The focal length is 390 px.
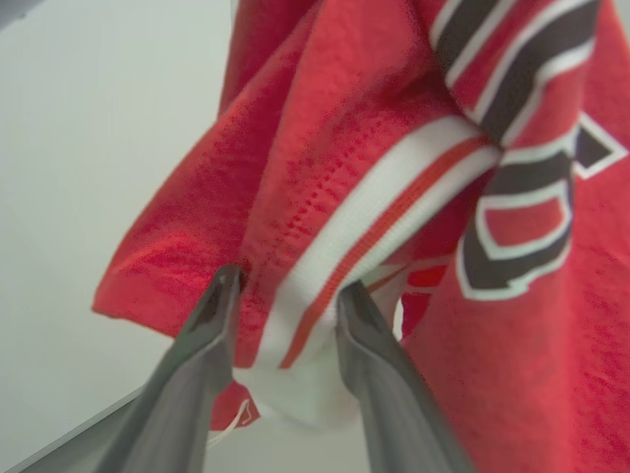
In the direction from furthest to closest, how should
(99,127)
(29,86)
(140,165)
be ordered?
(140,165)
(99,127)
(29,86)

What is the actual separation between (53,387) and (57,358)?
5.1 centimetres

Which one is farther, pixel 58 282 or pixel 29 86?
pixel 58 282

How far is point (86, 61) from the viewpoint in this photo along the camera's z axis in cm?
46.3

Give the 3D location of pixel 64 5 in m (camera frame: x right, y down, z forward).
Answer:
(-0.289, -0.269, 0.423)

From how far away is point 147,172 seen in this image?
0.588 m

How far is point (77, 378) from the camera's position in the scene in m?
0.596

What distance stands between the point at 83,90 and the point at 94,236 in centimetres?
20.4

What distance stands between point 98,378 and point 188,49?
558mm

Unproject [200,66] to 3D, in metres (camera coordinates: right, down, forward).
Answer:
(-0.179, -0.267, 0.602)

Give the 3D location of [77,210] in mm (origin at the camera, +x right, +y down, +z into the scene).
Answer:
(-332, -36, 517)

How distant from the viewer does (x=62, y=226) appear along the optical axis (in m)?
0.506

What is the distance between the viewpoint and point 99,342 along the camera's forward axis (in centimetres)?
61.1

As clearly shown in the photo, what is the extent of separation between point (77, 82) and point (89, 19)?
7.5 cm

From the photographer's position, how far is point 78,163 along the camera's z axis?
49.8 cm

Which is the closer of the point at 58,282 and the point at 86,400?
the point at 58,282

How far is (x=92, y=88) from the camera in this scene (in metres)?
0.479

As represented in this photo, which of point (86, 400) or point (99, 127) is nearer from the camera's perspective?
point (99, 127)

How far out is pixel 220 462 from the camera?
2.143ft

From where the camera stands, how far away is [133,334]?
0.662 meters

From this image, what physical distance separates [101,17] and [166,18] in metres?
0.093

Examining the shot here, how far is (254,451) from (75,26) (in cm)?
70.5

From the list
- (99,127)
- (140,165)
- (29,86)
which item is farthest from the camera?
(140,165)
